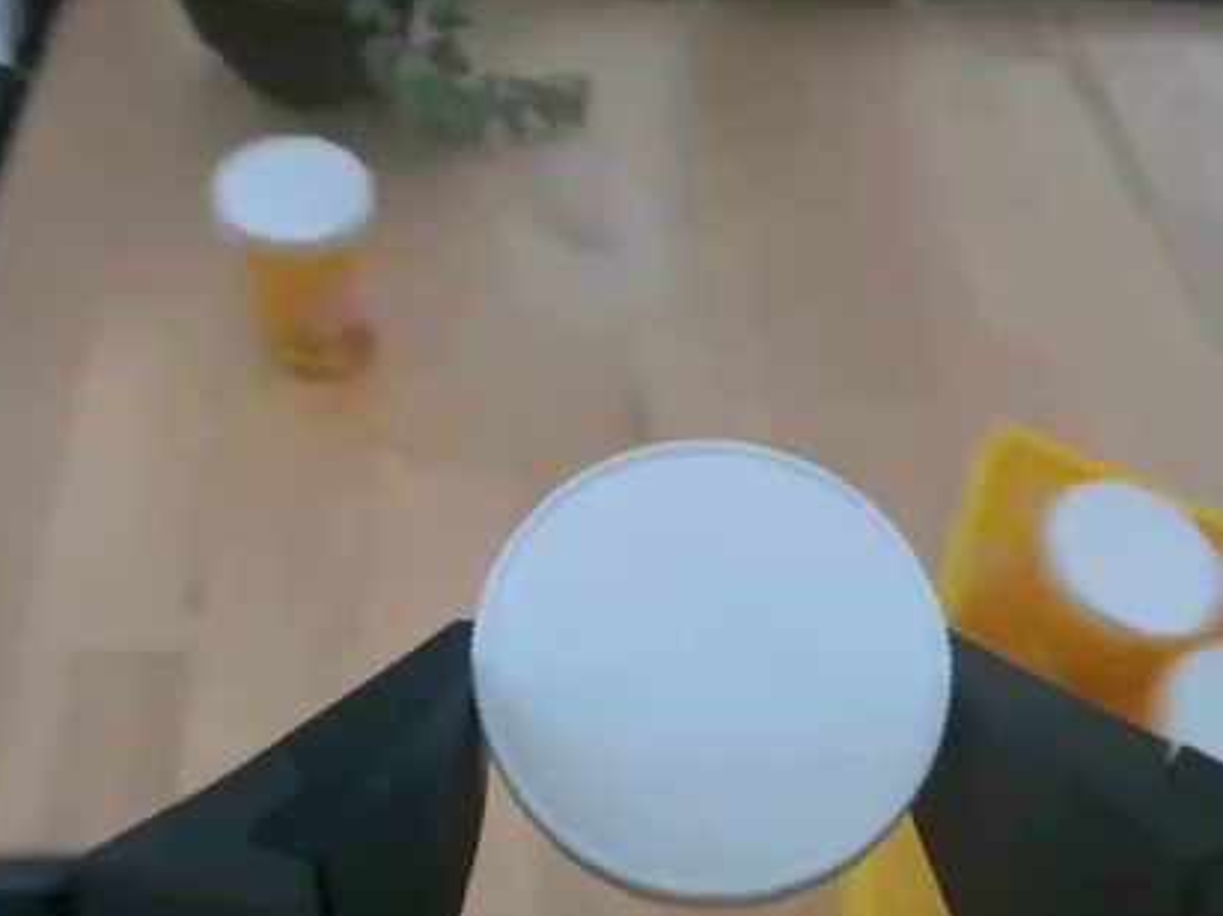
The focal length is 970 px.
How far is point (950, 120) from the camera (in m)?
0.445
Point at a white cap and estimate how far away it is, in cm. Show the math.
Position in the image: (715, 643)
Endpoints: (711, 441), (711, 899)
Apparent size = 899 − 441 = 458 px
Physical size ≈ 5.4 cm
Distance from the camera = focal length × physical size ÷ apparent size = 970 × 5.4 ÷ 458 = 11.4 cm
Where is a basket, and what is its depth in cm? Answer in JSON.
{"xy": [894, 911], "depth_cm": 23.2}
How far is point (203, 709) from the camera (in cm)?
26.1
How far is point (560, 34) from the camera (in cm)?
44.2
